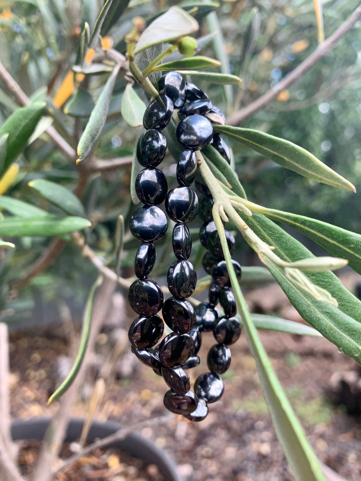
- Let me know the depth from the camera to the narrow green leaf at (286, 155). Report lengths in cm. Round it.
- The depth is 10 centimetres.
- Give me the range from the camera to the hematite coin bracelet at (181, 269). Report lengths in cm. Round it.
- It's about 9 centimetres away.
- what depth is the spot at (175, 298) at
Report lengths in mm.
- The camera is 91 millimetres from the spot at (175, 298).
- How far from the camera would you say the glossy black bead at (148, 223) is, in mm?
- It's roughly 90 millimetres from the lens.
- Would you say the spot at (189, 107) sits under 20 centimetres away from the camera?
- yes
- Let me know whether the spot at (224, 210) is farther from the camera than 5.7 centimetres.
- yes
